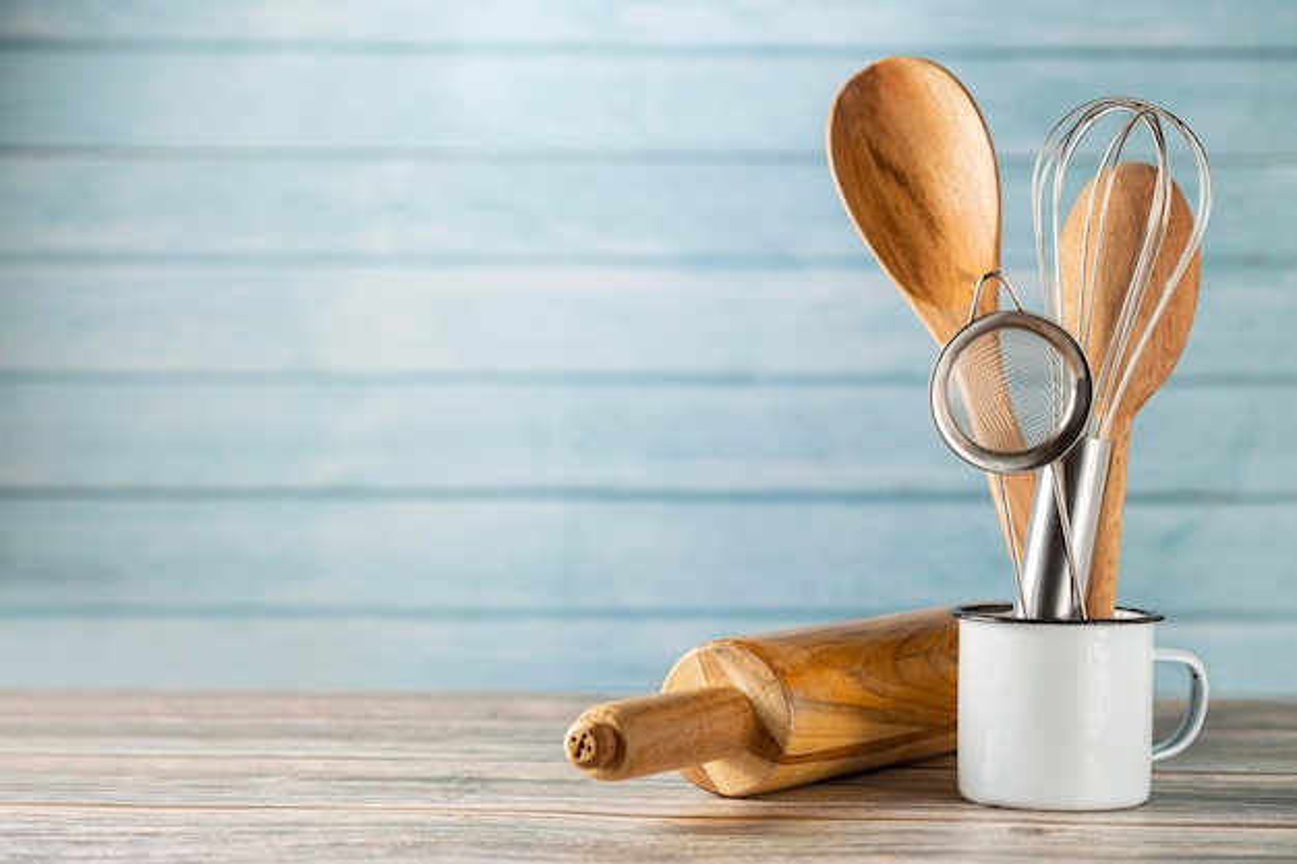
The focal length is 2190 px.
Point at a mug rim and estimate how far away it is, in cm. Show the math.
Position in the image: (1007, 616)
Edges: (952, 612), (1165, 618)
Apparent size = √((1165 - 952)² + (618 - 612)²) = 213 px
True size ≈ 9.0 cm
Depth = focal length · true size / apparent size = 2190 · 9.0 / 213 = 92.5 cm
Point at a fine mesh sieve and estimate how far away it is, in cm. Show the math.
Position in the image: (1012, 400)
Edges: (991, 276), (1024, 603)
Apparent size = √((1024 - 991)² + (603 - 276)²) = 329 px
True size ≈ 12.9 cm
Depth = focal length · true size / apparent size = 2190 · 12.9 / 329 = 85.9 cm
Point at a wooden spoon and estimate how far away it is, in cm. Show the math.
Position in the image: (923, 199)
Edges: (885, 63), (1018, 552)
Apparent size = √((1018 - 885)² + (552 - 63)²) = 507 px
True size ≈ 21.9 cm
Depth = focal length · true size / apparent size = 2190 · 21.9 / 507 = 94.6 cm
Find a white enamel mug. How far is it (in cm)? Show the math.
Position in the image: (1063, 709)
Edges: (960, 707), (1206, 711)
Apparent size = √((1206 - 960)² + (711 - 707)²) = 246 px
True size ≈ 9.8 cm
Depth = focal length · true size / apparent size = 2190 · 9.8 / 246 = 87.2 cm
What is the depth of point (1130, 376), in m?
0.905
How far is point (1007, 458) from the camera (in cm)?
85.6
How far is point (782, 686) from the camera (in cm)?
88.8
